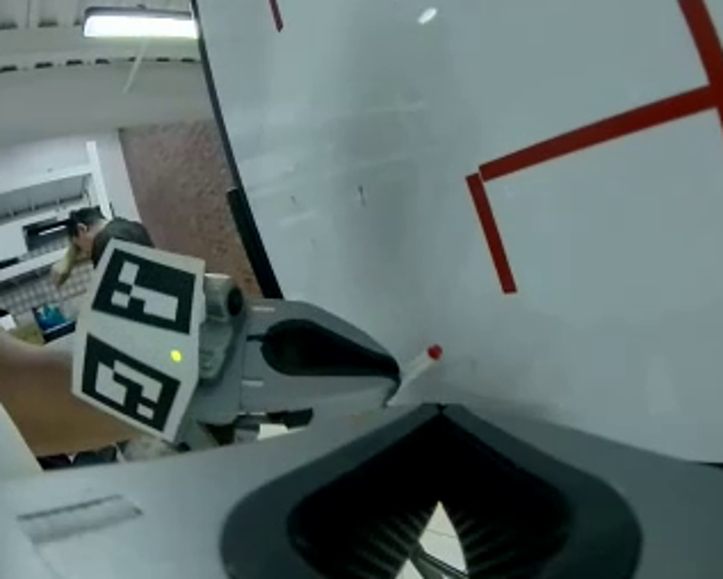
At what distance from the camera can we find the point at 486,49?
0.494 ft

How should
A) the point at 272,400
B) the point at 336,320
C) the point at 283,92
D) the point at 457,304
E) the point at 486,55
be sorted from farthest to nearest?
the point at 283,92, the point at 336,320, the point at 457,304, the point at 272,400, the point at 486,55

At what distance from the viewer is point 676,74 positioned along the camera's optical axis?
0.09 meters

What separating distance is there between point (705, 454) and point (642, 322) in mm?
106

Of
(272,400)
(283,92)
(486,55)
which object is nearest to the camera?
(486,55)

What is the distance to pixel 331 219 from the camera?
0.33m

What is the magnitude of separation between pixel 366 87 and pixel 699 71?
0.21m

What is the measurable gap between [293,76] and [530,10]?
23.6 cm

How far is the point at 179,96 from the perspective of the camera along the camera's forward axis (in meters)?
2.79

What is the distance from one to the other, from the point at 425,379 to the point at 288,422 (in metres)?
0.15

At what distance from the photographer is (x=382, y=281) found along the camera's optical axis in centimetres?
31.0

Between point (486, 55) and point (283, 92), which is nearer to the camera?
point (486, 55)

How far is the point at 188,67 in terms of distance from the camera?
2715mm

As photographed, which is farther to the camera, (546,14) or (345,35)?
(345,35)

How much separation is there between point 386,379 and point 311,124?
0.23 meters

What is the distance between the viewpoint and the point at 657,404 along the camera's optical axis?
156mm

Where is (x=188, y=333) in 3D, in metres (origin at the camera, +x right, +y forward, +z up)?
(-0.092, 0.184, -0.025)

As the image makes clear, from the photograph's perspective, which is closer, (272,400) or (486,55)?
(486,55)

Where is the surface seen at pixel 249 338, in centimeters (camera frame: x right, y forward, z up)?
(-7.6, 23.9, -3.3)

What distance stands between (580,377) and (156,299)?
0.840ft

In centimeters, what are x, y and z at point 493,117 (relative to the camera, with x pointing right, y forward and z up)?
(7.1, 16.6, 9.6)

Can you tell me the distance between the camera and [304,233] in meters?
0.39

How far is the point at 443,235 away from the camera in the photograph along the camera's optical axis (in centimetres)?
23.3
